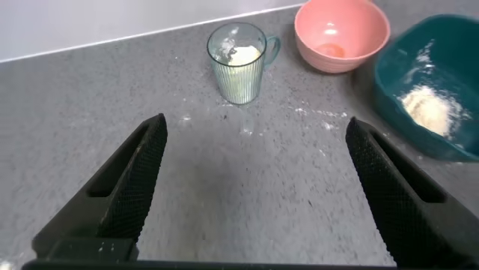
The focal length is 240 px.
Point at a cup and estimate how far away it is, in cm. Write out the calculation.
Location: (238, 41)
Edge pixels: (221, 93), (253, 25)
Size in the image = √((253 − 221)² + (93 − 25)²) = 75 px
Physical size ≈ 11.4 cm
Depth = focal length × physical size ÷ size in the image = 240 × 11.4 ÷ 75 = 36.5 cm
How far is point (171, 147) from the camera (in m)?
0.40
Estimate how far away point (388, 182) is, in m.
0.09
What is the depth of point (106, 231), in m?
0.07
